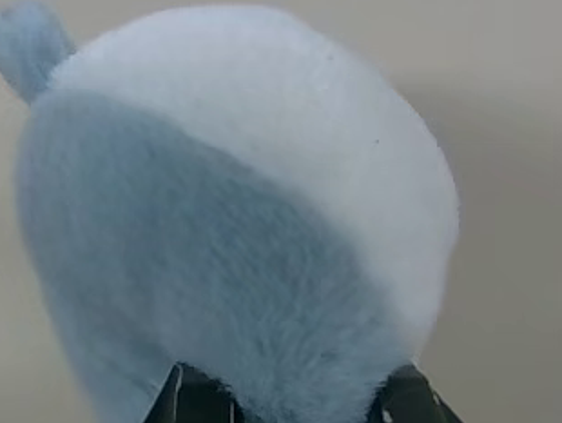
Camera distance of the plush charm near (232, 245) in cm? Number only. 7
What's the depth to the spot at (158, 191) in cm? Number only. 8
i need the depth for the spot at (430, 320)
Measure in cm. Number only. 8
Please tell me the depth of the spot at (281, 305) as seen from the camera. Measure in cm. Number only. 7
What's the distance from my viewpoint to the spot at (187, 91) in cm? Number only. 8
